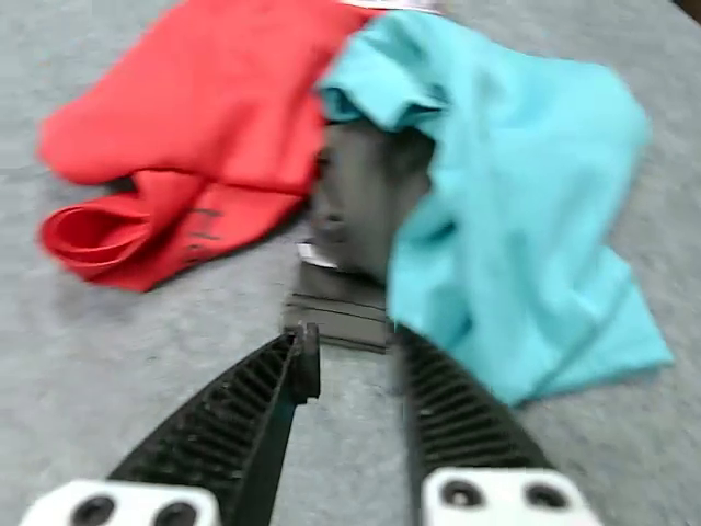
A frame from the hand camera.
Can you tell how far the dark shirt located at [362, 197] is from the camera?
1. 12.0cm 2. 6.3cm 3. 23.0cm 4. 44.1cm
3. 23.0cm
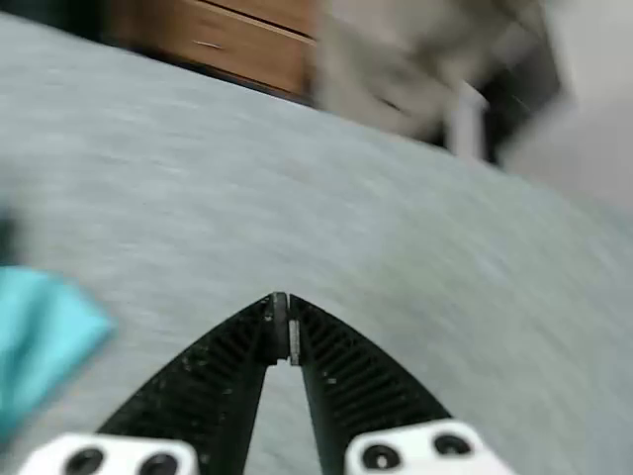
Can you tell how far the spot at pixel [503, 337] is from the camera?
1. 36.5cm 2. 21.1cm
1. 36.5cm
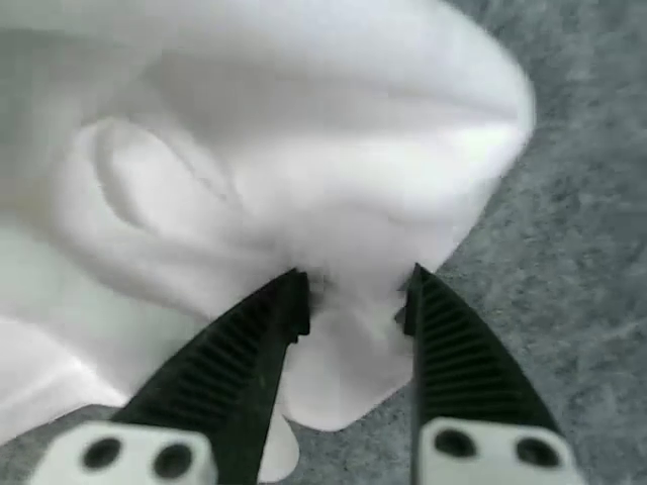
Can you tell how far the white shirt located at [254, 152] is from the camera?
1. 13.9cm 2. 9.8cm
1. 13.9cm
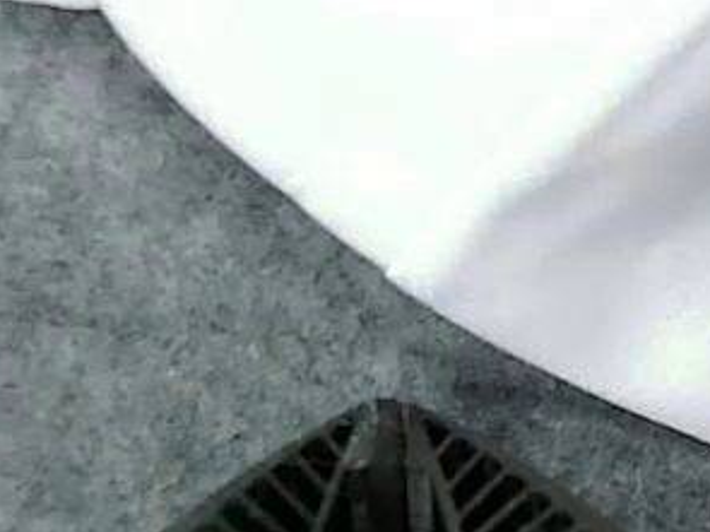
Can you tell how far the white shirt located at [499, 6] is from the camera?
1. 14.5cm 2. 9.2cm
1. 14.5cm
